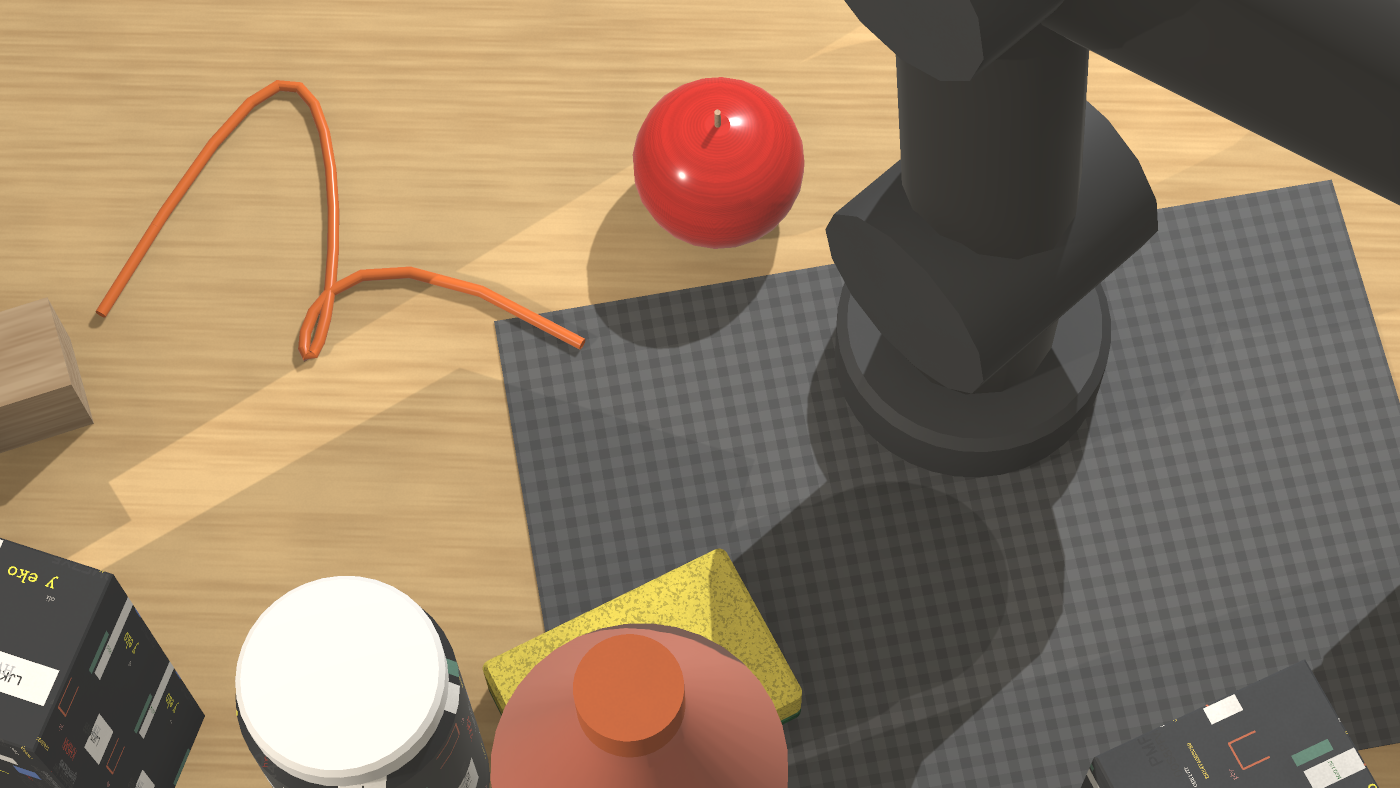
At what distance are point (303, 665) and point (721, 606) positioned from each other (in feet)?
0.62

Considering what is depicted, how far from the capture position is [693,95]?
1.09m

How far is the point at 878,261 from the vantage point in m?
0.98

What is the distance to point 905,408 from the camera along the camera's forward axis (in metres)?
1.06

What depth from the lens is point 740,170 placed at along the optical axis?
1076 mm

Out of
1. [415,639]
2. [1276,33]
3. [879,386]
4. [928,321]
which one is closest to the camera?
[1276,33]

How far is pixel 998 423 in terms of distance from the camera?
105.7 centimetres

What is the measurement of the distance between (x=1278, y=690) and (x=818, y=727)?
0.25 m

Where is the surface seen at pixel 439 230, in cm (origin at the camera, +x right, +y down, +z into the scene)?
(-10.9, -6.8, 113.4)

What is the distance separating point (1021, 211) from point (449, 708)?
25.8cm

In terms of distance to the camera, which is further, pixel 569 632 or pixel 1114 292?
pixel 1114 292

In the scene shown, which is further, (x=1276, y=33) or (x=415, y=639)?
(x=415, y=639)

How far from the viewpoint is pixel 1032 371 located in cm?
106.1

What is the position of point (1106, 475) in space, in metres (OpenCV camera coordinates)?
(0.162, 0.033, 1.085)

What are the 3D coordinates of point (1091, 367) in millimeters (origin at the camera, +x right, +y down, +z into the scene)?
(153, -10, 1066)

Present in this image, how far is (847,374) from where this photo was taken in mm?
1073

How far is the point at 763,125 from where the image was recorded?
3.551 feet

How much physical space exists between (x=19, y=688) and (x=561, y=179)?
14.07 inches

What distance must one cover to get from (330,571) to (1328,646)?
0.39 meters

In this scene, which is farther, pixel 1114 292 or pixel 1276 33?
pixel 1114 292

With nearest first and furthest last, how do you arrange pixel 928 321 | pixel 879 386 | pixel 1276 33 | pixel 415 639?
pixel 1276 33
pixel 415 639
pixel 928 321
pixel 879 386

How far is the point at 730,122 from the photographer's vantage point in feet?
3.54

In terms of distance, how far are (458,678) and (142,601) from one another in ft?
0.66
